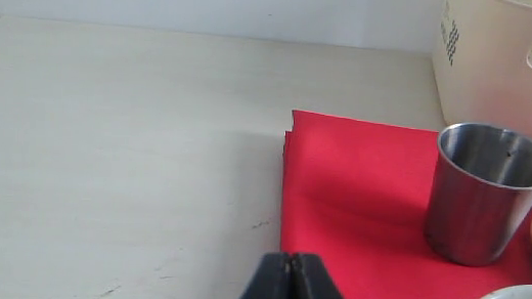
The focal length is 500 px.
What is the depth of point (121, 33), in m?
0.647
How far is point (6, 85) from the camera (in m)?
0.519
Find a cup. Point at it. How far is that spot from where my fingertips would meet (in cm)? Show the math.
Where the fingertips would meet: at (296, 289), depth: about 12.0 cm
Cup: at (485, 193), depth: about 31.6 cm
Forward = object depth - fingertip depth = 31.6 - 12.0 = 19.6 cm
Right of the fingertips: about 12.1 cm
Down from the fingertips: about -0.8 cm
Distance = sqrt(forward^2 + right^2 + down^2) = sqrt(19.6^2 + 12.1^2 + (-0.8)^2) = 23.0 cm
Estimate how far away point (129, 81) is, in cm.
54.9
